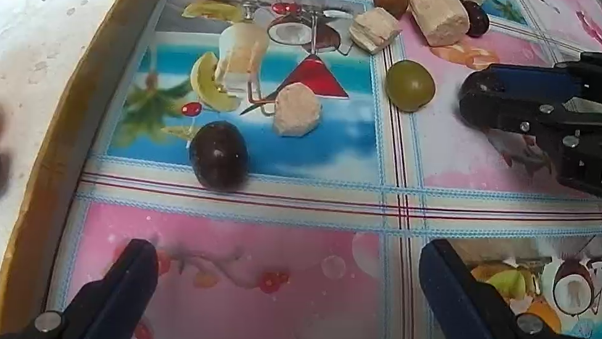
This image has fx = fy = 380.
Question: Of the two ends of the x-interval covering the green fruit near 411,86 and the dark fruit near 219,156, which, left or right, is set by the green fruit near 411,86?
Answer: right

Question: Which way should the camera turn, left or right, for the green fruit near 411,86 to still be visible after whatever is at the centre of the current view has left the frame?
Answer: right

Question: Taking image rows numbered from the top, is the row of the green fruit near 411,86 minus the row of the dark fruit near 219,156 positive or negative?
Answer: negative

